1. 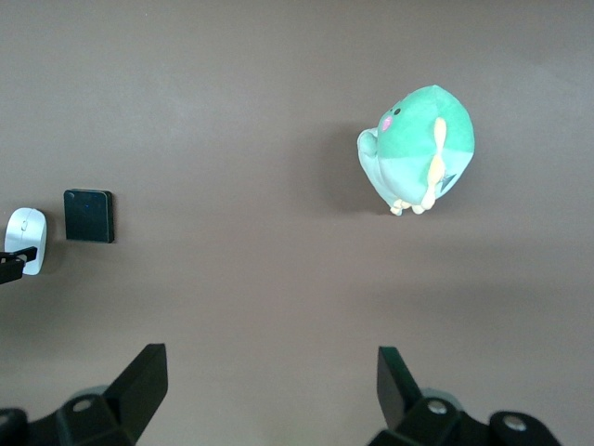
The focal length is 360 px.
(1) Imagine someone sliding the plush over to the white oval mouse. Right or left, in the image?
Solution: left
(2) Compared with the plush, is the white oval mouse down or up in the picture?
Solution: down
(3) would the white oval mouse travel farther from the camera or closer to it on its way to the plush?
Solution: closer
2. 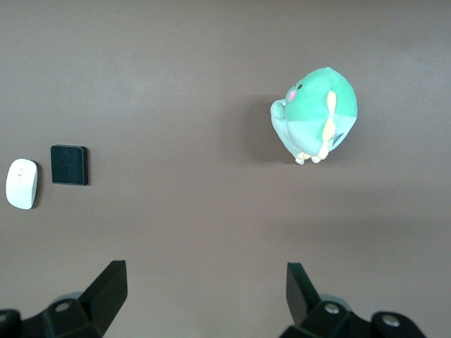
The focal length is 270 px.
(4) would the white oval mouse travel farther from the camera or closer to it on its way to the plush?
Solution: closer
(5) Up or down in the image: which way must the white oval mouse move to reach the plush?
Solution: up
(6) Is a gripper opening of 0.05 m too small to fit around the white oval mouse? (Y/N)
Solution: Y
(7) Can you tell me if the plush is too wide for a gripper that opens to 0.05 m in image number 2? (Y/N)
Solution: Y
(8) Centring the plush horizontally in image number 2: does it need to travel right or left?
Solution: left
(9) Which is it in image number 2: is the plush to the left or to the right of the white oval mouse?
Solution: right
